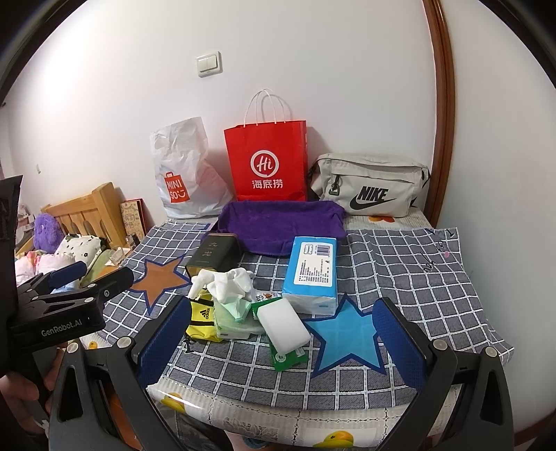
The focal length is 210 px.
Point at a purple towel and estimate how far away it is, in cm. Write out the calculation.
Location: (265, 227)
Opposite edges: (212, 228), (343, 228)
Span in the image = 343 - 212 = 131 px
Actual span ≈ 35.4 cm
Distance from the camera = focal length * actual span / span in the image = 210 * 35.4 / 131 = 56.7 cm
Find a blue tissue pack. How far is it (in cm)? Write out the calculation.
Location: (309, 287)
Opposite edges: (286, 274), (336, 276)
Span in the image = sqrt((336 - 286)^2 + (276 - 274)^2) = 50 px
Actual span ≈ 8.7 cm
Distance from the camera = focal length * actual span / span in the image = 210 * 8.7 / 50 = 36.5 cm
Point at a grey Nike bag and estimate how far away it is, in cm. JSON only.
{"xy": [373, 185], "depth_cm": 57.1}
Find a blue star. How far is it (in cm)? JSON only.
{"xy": [346, 335], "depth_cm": 31.1}
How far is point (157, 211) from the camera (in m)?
0.907
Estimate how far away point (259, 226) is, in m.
0.604
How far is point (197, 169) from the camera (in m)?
0.567
